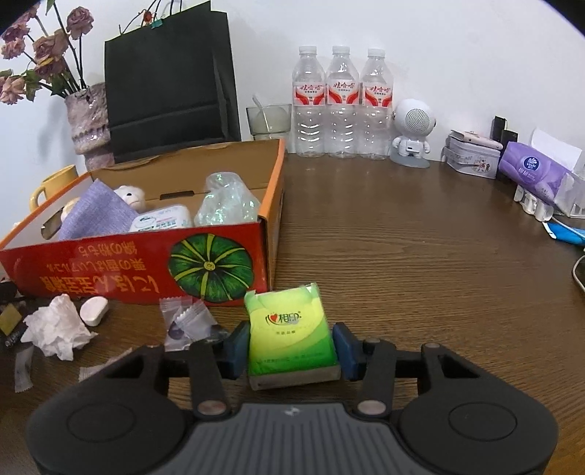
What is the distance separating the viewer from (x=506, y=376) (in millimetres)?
130

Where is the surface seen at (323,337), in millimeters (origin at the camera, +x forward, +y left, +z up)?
(123, -14, -34)

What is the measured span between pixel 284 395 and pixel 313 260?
13.3 centimetres

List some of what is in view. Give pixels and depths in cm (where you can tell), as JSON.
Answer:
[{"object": "green tissue pack", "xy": [289, 329], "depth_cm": 12.5}, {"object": "purple tissue pack", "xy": [534, 174]}, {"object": "crumpled tissue", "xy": [57, 327]}, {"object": "tin", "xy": [474, 157], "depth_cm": 42.2}, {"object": "box", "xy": [146, 267], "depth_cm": 17.2}]

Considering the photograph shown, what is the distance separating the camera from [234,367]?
0.09 metres

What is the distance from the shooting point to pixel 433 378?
6.6 centimetres

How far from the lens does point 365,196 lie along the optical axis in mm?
347

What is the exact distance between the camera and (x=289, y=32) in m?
0.39

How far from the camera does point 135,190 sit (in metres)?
0.30

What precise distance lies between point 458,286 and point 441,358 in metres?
0.15

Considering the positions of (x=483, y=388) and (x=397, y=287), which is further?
(x=397, y=287)

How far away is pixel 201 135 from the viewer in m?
0.42

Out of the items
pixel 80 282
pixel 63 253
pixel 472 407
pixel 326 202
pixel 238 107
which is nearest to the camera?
pixel 472 407

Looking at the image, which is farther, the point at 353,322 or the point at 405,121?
the point at 405,121

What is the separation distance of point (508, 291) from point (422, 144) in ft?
1.23

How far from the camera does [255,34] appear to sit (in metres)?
0.39

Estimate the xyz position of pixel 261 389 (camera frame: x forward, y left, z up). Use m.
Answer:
(0.124, 0.016, -0.062)

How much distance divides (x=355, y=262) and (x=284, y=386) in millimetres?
139
